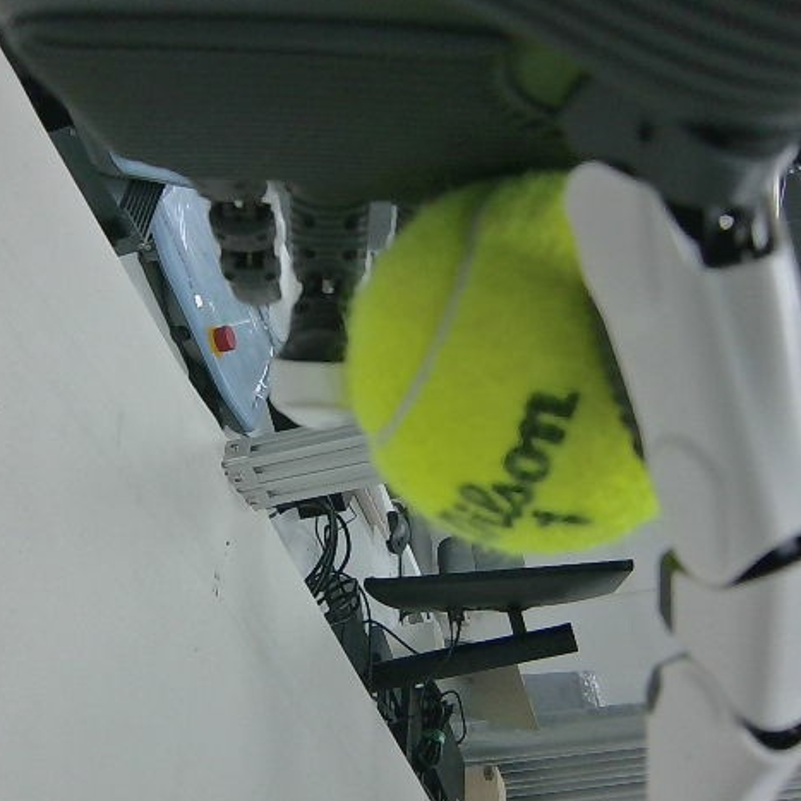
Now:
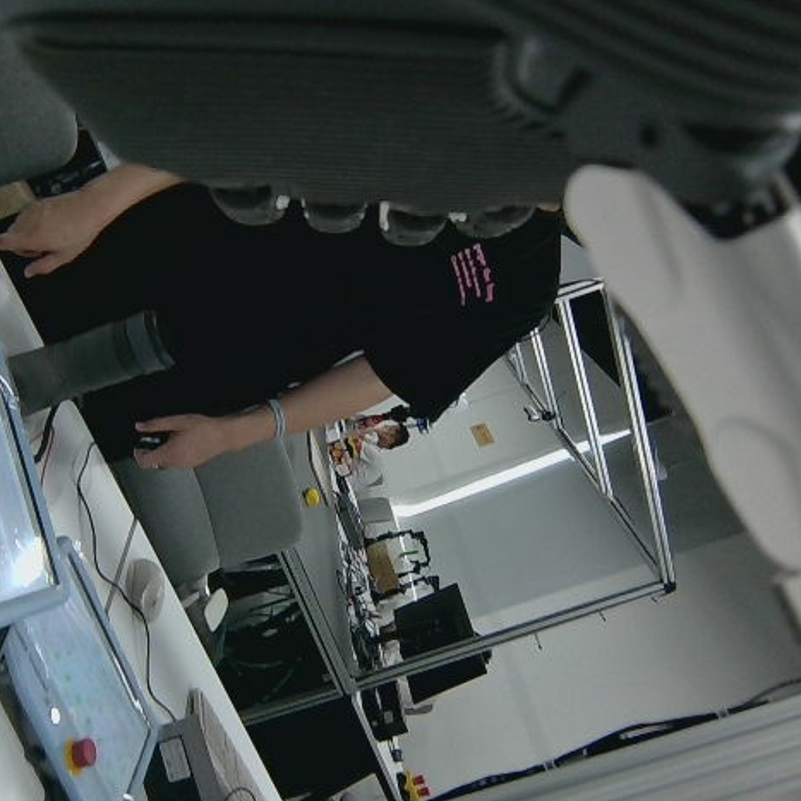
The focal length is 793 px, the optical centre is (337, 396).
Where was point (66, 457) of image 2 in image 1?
hidden
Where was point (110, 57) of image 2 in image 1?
on the gripper
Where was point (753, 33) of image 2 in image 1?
on the gripper
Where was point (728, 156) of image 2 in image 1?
on the gripper
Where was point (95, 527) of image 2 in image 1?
hidden
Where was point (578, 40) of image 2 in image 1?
on the gripper
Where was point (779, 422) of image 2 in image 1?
moved
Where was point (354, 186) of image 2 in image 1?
on the gripper
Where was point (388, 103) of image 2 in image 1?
on the gripper
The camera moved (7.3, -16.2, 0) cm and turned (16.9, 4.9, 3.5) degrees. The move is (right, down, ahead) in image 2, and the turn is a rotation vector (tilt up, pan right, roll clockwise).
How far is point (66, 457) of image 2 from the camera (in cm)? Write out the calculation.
Match in image 1: hidden, so can't triangulate
Depth ≈ 105.2 cm
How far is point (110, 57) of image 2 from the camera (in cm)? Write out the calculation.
Match in image 1: it moves with the camera, so can't triangulate
Depth ≈ 8.1 cm
